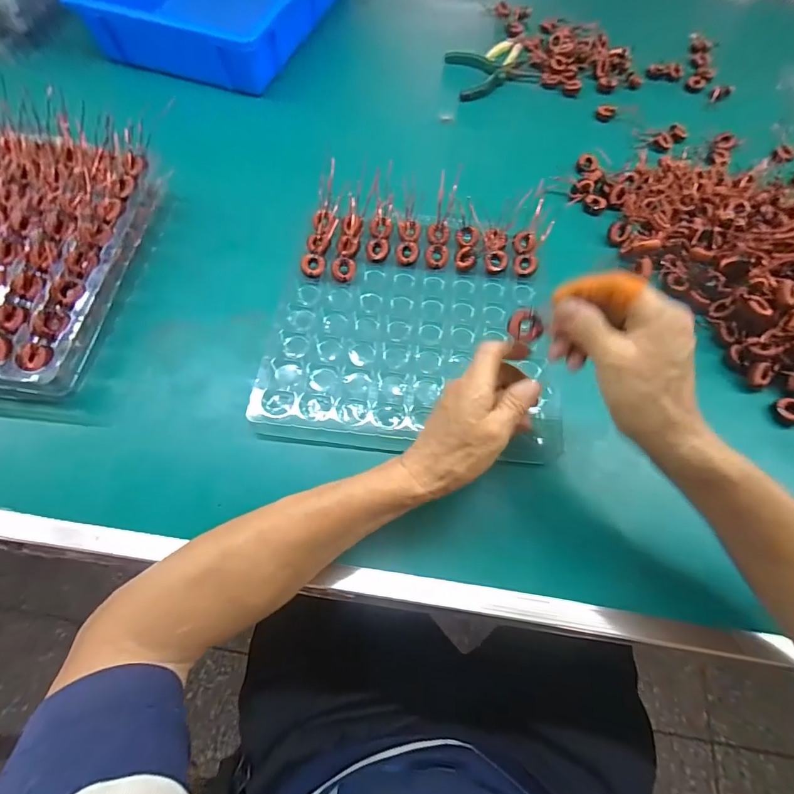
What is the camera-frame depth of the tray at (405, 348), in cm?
41.6
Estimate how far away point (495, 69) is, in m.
0.634
